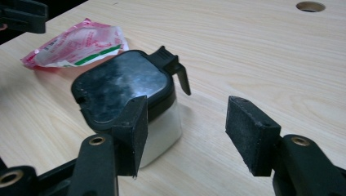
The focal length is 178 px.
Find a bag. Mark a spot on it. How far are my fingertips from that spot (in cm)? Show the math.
Where the fingertips would meet: pixel (186, 108), depth: about 11.2 cm
Bag: pixel (74, 43), depth: about 31.7 cm
Forward = object depth - fingertip depth = 31.7 - 11.2 = 20.5 cm
Right of the fingertips: about -18.6 cm
Down from the fingertips: about -10.4 cm
Straight-line distance = sqrt(forward^2 + right^2 + down^2) = sqrt(20.5^2 + (-18.6)^2 + (-10.4)^2) = 29.6 cm
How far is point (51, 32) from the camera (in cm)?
41.7
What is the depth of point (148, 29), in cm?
37.2
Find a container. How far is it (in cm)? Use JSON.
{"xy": [119, 81], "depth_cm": 14.6}
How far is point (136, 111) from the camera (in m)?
0.082
